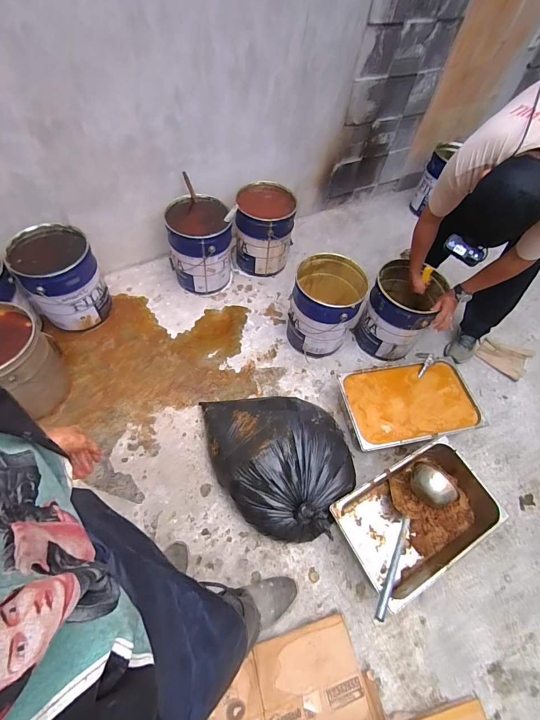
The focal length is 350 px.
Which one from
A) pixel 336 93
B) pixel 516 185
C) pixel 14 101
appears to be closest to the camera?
pixel 516 185

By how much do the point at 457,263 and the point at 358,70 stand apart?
2.892ft

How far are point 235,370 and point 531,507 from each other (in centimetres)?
118.0

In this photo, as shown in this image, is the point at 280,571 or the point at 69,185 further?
the point at 69,185

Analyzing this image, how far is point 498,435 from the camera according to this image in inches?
53.47

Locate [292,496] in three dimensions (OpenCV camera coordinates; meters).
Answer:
(0.071, 0.421, 1.101)

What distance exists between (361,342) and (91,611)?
1.391m

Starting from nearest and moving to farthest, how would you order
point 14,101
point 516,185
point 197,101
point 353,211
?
point 516,185, point 14,101, point 197,101, point 353,211

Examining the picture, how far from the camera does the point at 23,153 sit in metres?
1.136

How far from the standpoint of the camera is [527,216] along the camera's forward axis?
95.5 centimetres

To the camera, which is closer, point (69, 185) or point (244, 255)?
point (69, 185)

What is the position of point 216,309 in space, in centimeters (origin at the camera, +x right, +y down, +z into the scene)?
(-24.5, -23.5, 161.8)

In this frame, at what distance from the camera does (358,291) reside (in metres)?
1.378

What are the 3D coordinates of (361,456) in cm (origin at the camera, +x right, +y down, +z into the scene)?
(33.5, 35.3, 130.4)

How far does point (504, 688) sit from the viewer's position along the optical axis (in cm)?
98.7

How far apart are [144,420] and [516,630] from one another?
4.450ft

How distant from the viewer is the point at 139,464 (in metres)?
1.245

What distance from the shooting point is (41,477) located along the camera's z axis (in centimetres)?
30.8

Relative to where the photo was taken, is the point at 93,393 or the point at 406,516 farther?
the point at 93,393

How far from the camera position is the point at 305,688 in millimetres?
953

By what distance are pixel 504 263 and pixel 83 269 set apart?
1.430 m

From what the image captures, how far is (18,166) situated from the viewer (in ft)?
3.776

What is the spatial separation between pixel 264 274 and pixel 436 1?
1178 millimetres
